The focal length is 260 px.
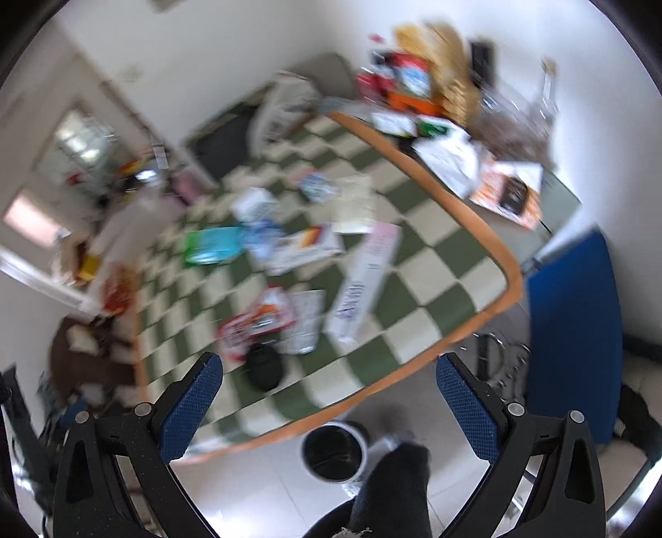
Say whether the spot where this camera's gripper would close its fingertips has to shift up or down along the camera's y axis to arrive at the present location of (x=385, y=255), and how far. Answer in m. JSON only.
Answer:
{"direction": "up", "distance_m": 0.079}

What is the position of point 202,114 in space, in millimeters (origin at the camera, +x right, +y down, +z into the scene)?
(-665, -874, 1010)

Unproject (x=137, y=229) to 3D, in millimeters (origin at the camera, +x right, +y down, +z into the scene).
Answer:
(-2383, -644, 2469)

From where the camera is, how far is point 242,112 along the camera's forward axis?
3.347ft

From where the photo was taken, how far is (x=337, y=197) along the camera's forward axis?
545mm

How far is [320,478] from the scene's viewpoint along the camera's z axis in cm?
72.0

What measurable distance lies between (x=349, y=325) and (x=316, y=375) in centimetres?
10.4

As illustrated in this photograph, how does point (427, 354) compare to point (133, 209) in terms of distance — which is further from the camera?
point (133, 209)

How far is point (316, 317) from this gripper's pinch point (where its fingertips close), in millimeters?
323

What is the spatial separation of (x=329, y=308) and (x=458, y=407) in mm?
364

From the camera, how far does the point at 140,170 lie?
2.726 metres

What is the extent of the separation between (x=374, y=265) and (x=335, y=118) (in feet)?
1.808

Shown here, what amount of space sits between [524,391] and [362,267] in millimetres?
579

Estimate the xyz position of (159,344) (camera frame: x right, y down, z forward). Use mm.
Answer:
(-453, 171, 560)

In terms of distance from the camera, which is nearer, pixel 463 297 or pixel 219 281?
pixel 463 297

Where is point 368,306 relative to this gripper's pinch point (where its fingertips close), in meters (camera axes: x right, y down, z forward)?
(0.065, 0.007, 0.296)

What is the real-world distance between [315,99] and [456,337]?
3.884 ft

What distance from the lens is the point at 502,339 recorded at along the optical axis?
1.872 feet

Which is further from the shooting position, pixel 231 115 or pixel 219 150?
pixel 219 150

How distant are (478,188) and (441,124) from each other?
183 millimetres

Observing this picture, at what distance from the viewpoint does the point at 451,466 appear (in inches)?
31.36

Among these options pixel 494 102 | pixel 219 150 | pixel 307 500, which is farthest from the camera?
pixel 219 150

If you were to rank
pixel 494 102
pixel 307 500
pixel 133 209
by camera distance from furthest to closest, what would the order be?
pixel 133 209
pixel 307 500
pixel 494 102

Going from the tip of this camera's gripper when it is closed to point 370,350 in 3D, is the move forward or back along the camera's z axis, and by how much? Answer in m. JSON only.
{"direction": "forward", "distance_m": 0.267}

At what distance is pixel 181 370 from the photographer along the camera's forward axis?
0.503 meters

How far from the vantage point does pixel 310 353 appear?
0.426m

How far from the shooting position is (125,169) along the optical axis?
2825 mm
